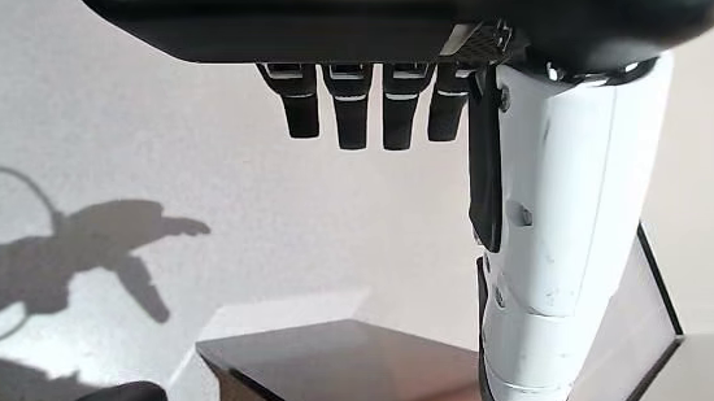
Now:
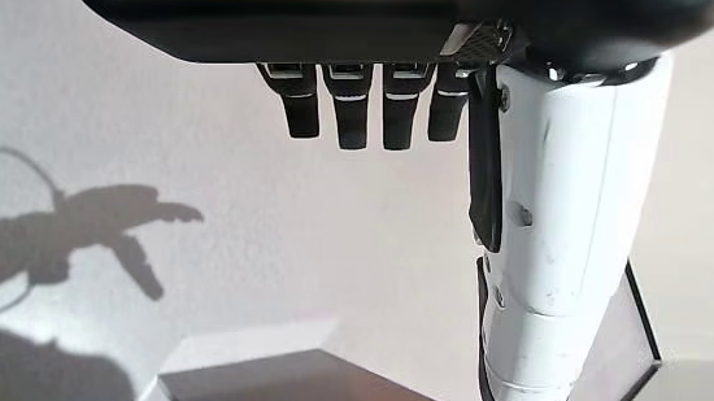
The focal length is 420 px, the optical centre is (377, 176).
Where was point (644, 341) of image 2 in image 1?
[666, 317]
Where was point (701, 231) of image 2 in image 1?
out of view
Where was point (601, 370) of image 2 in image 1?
[626, 345]
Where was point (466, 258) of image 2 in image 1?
hidden
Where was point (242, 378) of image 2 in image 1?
[280, 342]
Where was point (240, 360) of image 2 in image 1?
[275, 330]
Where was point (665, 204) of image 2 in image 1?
[681, 176]
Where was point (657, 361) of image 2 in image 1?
[679, 336]
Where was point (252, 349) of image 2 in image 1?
[286, 319]
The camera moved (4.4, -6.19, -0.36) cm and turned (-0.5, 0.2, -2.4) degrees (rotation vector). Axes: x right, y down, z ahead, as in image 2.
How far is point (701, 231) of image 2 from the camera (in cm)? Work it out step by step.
In image 1: out of view, so can't triangulate
Depth by eye ≈ 133.9 cm
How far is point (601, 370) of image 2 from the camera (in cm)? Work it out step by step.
In image 1: (626, 345)
Lens distortion: small
Without the rotation = (626, 345) rotated by (0.5, -0.2, 2.4) degrees = (616, 351)
Parallax in y = 351 − 370 = -19 px
Pixels from centre = 351 − 176 = 175 px
Depth = (focal length × move down − pixels from centre × move ahead) / parallax = (420 × (-6.19) − 175 × (-0.36)) / (-19) = (-2599.8 − (-63)) / (-19) = -2536.8 / (-19) = 133.5 cm
